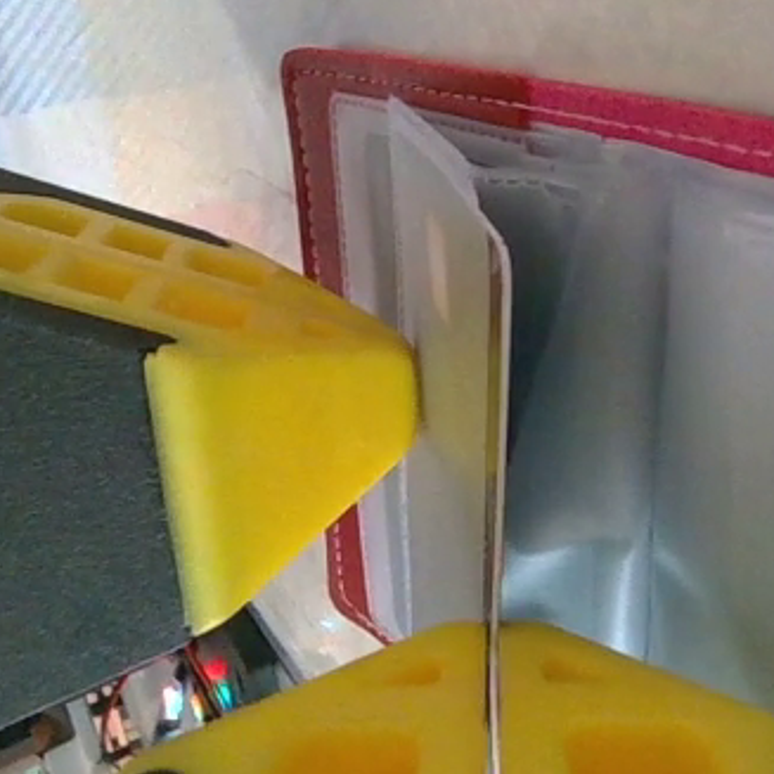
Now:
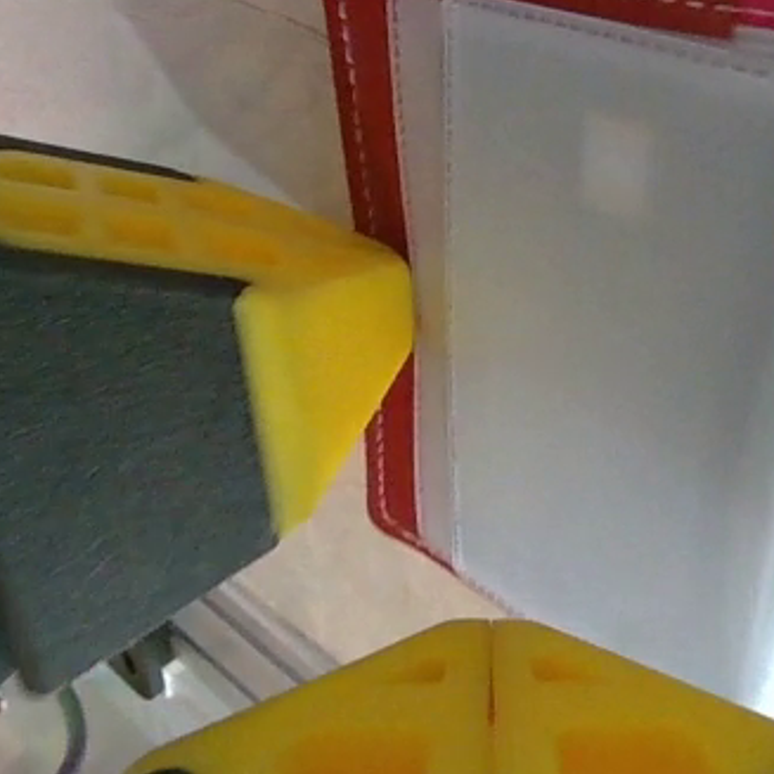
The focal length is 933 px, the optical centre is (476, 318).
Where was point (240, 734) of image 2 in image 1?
on the gripper
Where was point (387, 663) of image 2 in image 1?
on the gripper
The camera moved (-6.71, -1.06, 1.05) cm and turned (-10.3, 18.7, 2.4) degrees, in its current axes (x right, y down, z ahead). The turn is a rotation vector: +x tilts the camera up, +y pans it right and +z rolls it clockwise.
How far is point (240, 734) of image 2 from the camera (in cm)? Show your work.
In image 1: it moves with the camera, so can't triangulate
Depth by eye: about 6.8 cm
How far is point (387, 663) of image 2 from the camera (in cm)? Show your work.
In image 1: it moves with the camera, so can't triangulate
Depth by eye: about 7.9 cm
